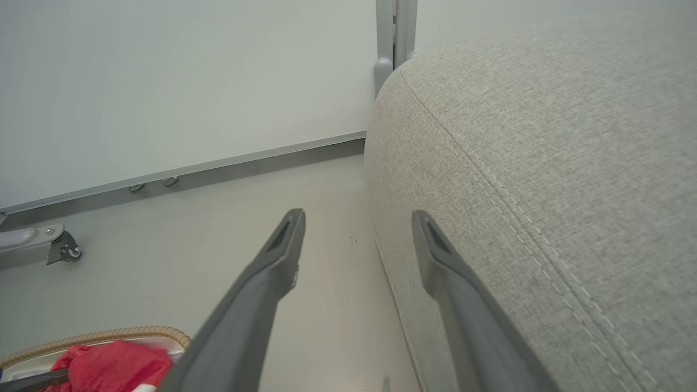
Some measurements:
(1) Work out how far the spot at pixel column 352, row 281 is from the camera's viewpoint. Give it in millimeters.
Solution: approximately 467mm
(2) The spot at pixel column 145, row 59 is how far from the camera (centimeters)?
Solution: approximately 46cm
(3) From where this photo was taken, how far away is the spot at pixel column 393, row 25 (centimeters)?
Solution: approximately 51cm
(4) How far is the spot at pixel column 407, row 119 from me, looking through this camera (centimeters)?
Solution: approximately 24cm
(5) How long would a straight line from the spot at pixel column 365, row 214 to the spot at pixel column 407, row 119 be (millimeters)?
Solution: approximately 342mm
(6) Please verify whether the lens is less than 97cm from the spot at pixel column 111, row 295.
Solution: yes
